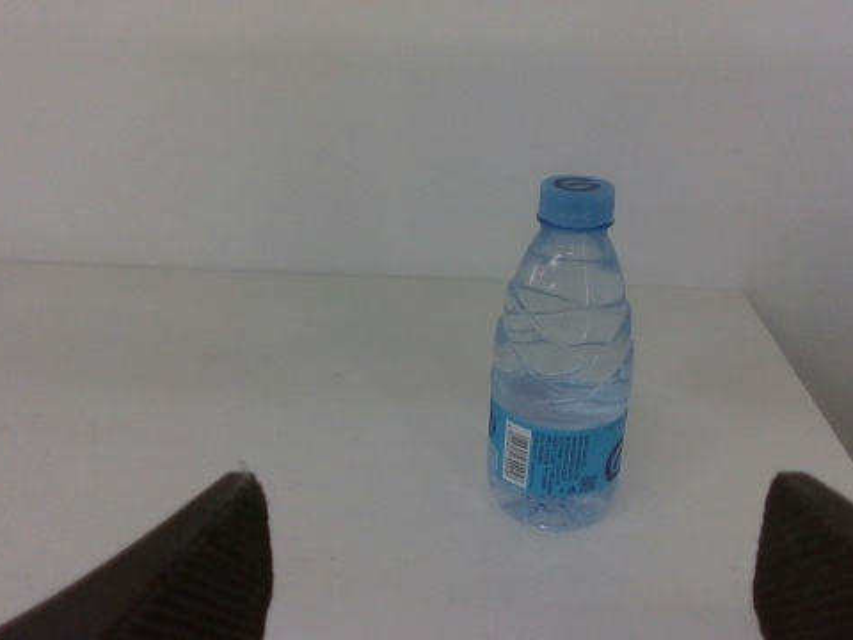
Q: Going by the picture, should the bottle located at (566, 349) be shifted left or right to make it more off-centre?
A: Right.
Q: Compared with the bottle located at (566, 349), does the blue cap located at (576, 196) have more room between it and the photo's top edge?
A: No.
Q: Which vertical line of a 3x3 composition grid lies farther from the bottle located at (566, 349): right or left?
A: Left.
